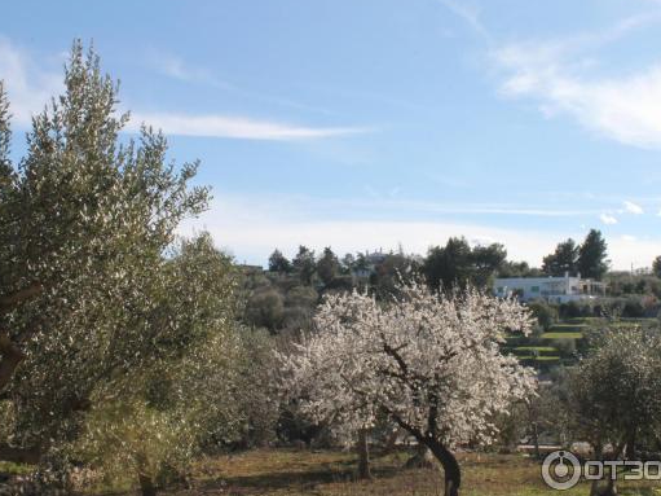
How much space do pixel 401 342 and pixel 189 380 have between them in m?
5.94

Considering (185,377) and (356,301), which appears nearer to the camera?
(185,377)

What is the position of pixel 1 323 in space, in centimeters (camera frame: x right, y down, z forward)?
(-368, 84, 752)

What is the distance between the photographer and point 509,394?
715 inches

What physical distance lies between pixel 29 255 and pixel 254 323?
43.9 metres

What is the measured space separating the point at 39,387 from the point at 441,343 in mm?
10781

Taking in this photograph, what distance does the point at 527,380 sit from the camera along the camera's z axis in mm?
17364

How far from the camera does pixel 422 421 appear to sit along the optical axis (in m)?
16.6

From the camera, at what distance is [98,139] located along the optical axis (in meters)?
8.44

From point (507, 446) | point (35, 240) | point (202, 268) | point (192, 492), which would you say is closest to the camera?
point (35, 240)

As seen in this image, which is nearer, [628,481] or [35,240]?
[35,240]

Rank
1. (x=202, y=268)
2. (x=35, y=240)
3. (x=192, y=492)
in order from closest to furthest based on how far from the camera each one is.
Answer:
(x=35, y=240) < (x=202, y=268) < (x=192, y=492)

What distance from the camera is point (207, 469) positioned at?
24.4m

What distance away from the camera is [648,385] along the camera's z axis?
1962 centimetres

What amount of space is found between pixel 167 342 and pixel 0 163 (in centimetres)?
299

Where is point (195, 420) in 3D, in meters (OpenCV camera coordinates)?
(-3.09, 3.95, 15.31)

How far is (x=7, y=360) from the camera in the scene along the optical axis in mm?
7567

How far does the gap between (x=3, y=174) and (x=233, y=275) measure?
11.5 m

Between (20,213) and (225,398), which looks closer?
(20,213)

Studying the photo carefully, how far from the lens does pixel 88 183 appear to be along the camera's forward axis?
25.5 ft

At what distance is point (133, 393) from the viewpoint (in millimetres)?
8645

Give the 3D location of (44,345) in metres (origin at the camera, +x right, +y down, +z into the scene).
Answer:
(-3.31, 1.12, 7.77)

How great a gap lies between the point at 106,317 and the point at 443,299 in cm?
1225
